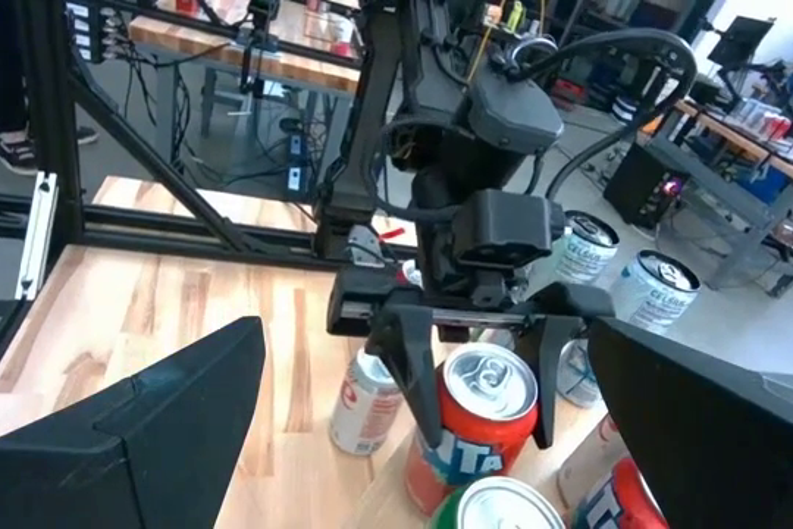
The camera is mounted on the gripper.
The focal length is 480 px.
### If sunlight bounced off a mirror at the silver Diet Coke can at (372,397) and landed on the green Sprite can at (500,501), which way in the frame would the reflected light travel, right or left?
Right

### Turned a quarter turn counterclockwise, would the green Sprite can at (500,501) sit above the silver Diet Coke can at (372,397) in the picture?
Yes

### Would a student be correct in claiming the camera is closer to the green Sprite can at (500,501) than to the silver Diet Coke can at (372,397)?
Yes

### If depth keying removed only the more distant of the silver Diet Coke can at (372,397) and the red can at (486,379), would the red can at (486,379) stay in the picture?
Yes

